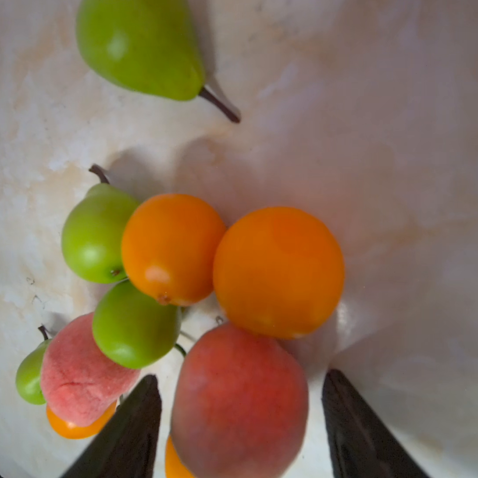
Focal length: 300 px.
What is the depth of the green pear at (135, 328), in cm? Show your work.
Actual size ~ 3.0 cm
Edge pixels: (96, 307), (171, 348)
Size in the image = sqrt((171 - 96)**2 + (348 - 307)**2) = 85 px
Distance from the camera = focal length * actual size / size in the image = 300 * 3.0 / 85 = 10.6 cm
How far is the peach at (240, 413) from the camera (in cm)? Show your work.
Actual size ~ 3.7 cm
Edge pixels: (176, 389), (304, 437)
Size in the image = sqrt((304 - 176)**2 + (437 - 389)**2) = 137 px
Distance from the camera = focal length * actual size / size in the image = 300 * 3.7 / 137 = 8.1 cm
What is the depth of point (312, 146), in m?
0.081
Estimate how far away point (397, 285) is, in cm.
7.9
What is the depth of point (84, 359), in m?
0.114
